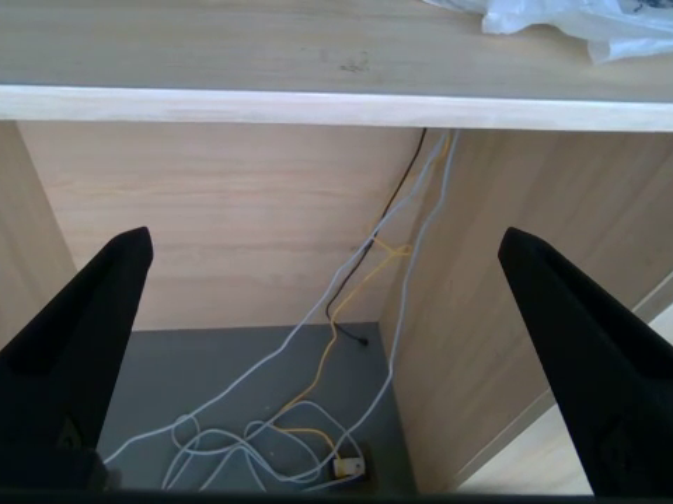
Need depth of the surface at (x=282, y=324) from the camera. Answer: ~129.0 centimetres
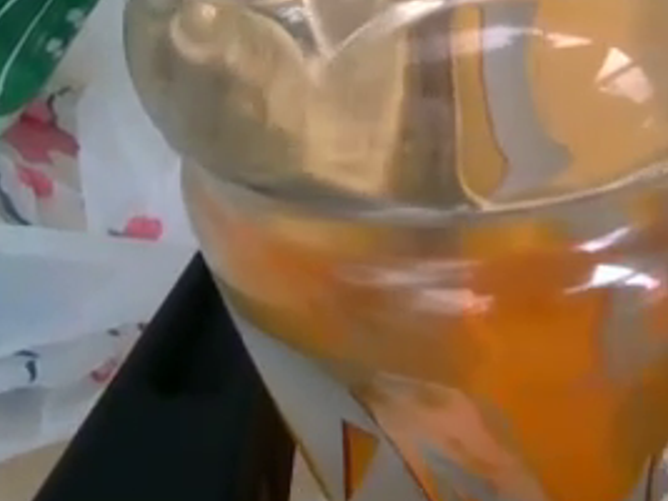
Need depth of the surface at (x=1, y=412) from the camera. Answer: ~22.0 centimetres
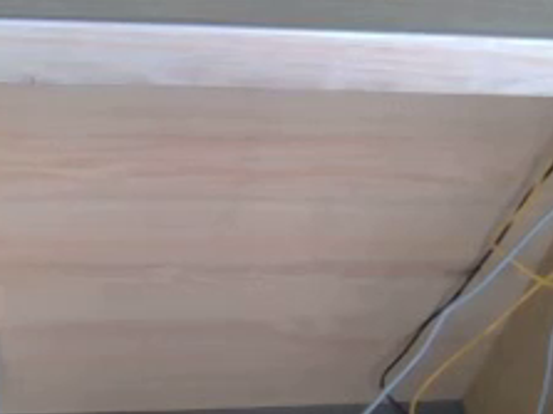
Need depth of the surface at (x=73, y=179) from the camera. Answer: ~89.7 centimetres
